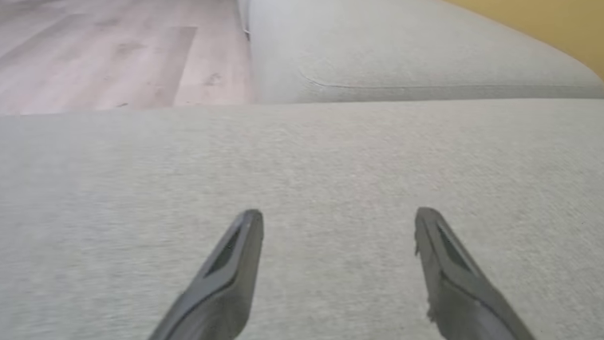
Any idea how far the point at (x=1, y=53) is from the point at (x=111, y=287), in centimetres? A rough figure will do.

196 cm.

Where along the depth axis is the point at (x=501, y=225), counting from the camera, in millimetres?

197 mm.

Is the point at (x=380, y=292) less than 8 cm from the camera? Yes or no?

No.

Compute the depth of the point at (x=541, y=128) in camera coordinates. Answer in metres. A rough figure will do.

0.31 m.

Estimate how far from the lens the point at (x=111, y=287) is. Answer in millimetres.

167 mm.

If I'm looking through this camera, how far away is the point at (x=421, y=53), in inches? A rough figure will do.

23 in.

